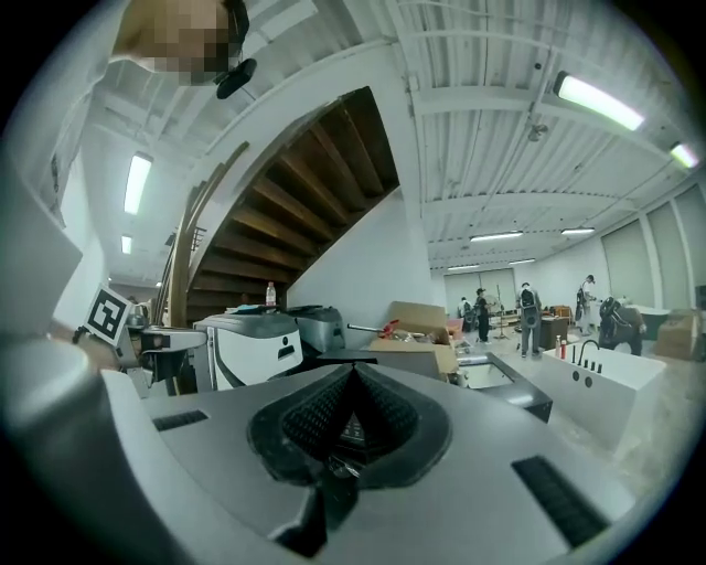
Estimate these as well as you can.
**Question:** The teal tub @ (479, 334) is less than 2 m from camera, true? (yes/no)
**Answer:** I can't tell, because I don't see any teal tub.

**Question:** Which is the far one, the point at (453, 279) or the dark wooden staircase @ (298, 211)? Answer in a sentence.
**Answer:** The point at (453, 279) is deeper.

